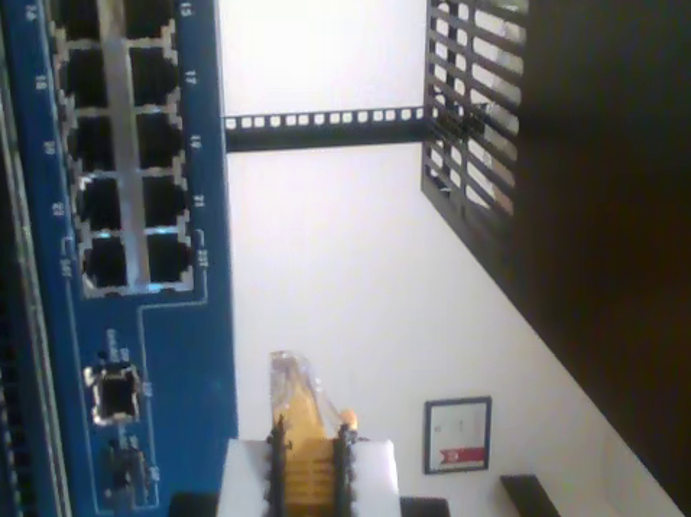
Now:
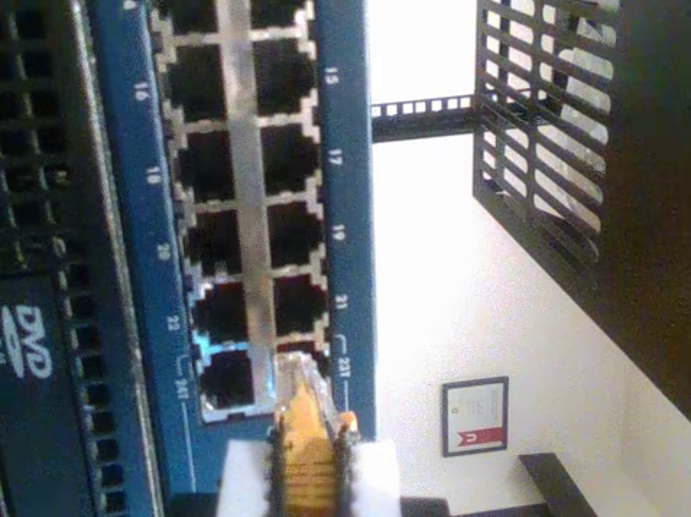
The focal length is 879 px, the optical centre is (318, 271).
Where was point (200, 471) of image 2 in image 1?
[83, 342]
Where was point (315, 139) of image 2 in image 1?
[174, 61]
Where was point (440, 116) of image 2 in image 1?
[408, 124]
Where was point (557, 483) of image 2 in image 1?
[535, 504]
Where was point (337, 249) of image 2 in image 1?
[195, 155]
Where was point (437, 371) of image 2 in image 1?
[420, 387]
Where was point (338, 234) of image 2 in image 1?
[195, 143]
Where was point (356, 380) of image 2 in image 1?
[212, 269]
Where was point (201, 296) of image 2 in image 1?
[82, 188]
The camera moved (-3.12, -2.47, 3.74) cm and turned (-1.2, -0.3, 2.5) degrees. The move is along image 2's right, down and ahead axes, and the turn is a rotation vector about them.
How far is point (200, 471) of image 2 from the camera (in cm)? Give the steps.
In image 1: (83, 342)
Lens distortion: small
With the camera's turn undone = (83, 342) rotated by (1.2, 0.3, -2.5) degrees = (91, 333)
Parallax in y = 333 - 471 = -138 px
Pixels from centre = 333 - 271 = 62 px
Depth = (focal length * move down - pixels from centre * move ahead) / parallax = (879 * (-2.47) - 62 * 3.74) / (-138) = (-2171.13 - 231.88) / (-138) = -2403.01 / (-138) = 17.4 cm
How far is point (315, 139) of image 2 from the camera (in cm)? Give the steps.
In image 1: (174, 61)
Lens distortion: small
With the camera's turn undone = (174, 61) rotated by (1.2, 0.3, -2.5) degrees = (169, 48)
Parallax in x = 169 - 315 = -146 px
Pixels from centre = 169 - 318 = -149 px
Depth = (focal length * move right - pixels from centre * move ahead) / parallax = (879 * (-3.12) - (-149) * 3.74) / (-146) = (-2742.48 - (-557.26)) / (-146) = -2185.22 / (-146) = 15.0 cm
